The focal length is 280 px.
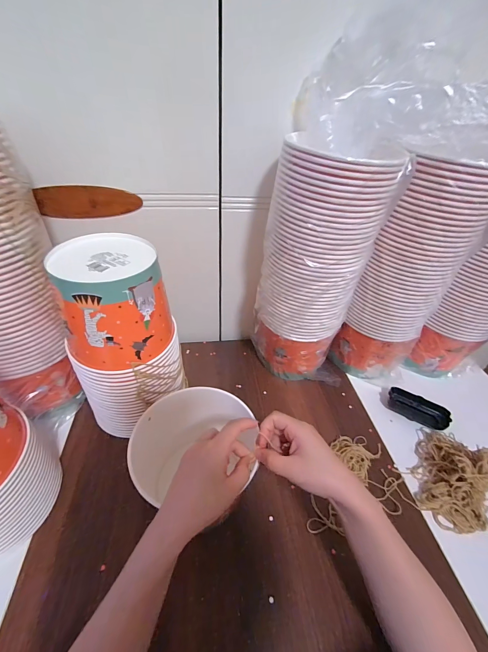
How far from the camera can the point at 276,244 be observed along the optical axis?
17.18 inches

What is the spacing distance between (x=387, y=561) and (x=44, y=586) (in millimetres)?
407

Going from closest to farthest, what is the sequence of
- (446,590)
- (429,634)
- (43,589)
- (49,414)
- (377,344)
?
(429,634)
(43,589)
(446,590)
(49,414)
(377,344)

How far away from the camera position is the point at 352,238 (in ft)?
1.27

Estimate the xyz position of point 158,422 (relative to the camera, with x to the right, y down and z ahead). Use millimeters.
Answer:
(-122, 138, 398)

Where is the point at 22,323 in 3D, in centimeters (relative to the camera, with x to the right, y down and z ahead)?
(-31.6, -0.4, 39.8)

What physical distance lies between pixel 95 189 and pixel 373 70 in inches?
17.41

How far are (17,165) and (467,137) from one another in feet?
1.83

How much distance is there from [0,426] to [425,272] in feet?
2.00

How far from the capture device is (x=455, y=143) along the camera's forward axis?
35.0 cm

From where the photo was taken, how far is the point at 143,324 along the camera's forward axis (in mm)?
369

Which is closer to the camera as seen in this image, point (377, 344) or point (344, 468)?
point (344, 468)

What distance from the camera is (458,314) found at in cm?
52.9

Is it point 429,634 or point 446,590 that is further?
point 446,590

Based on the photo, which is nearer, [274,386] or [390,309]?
[390,309]

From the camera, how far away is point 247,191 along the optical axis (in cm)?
50.6

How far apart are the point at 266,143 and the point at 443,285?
37.8 centimetres

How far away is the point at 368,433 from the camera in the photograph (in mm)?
538

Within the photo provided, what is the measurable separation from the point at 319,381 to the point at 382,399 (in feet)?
0.45

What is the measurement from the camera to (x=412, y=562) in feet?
0.96

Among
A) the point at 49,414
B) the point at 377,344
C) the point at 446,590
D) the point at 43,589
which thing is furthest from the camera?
the point at 377,344

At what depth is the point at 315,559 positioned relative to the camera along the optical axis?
38.2cm

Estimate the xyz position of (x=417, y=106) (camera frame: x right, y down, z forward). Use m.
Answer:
(0.194, -0.244, 0.311)
